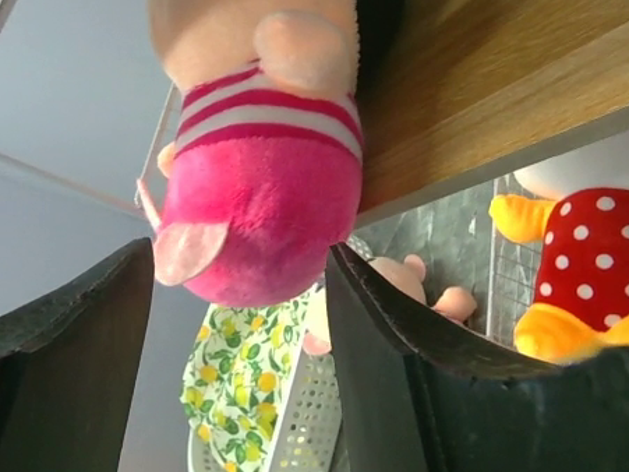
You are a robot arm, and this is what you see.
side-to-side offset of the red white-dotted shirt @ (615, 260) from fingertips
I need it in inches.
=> 7.7 in to the right
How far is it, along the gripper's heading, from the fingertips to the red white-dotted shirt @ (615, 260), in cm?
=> Around 7.5 cm
